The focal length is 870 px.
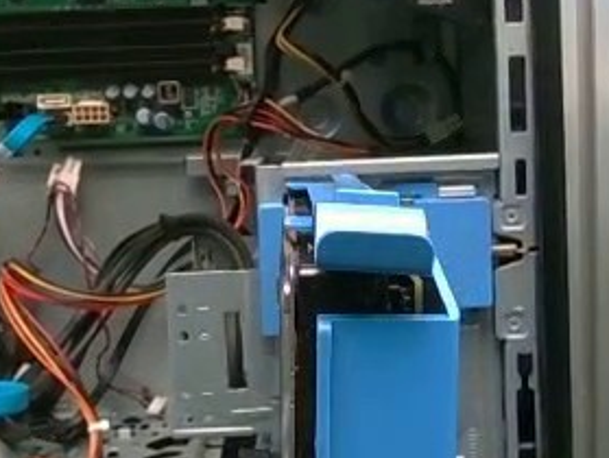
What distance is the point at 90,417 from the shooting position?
397 mm

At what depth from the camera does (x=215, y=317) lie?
0.31 meters

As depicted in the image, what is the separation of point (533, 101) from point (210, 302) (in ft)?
0.44

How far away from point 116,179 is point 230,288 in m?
0.17

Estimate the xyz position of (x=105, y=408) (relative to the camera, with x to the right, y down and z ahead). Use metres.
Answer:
(-0.106, 0.095, 0.465)

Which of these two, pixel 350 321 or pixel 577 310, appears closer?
pixel 350 321

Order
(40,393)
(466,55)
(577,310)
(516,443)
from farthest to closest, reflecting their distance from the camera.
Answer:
(577,310) → (466,55) → (40,393) → (516,443)

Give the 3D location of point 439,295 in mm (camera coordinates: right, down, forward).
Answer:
(20, 10, 130)

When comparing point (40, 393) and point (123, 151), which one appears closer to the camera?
point (40, 393)

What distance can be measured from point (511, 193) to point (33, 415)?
24.2 centimetres

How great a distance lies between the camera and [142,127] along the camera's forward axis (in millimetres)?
449

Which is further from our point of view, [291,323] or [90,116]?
[90,116]

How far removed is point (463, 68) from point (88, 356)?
0.24 m

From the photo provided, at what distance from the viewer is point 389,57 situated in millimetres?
458

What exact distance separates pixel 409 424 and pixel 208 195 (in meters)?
0.35

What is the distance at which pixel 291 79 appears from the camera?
453 mm

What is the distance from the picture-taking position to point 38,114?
1.451ft

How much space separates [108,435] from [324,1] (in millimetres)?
250

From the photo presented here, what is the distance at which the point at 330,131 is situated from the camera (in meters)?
0.46

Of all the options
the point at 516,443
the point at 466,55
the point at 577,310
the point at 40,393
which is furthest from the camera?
the point at 577,310

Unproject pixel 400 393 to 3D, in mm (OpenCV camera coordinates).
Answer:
(14, 23, 125)

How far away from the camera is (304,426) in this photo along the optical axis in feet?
0.43

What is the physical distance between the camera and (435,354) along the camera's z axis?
0.12m
